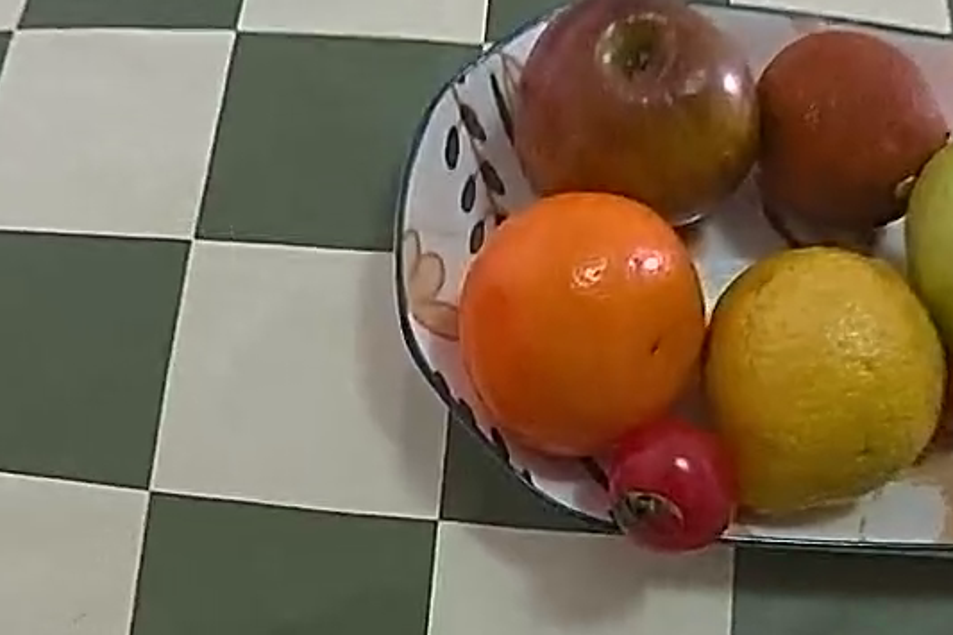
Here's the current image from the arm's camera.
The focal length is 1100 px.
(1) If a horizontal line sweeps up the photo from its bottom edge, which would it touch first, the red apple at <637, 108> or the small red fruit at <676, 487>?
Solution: The small red fruit
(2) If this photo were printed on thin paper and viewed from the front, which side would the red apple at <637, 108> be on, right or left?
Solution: Right
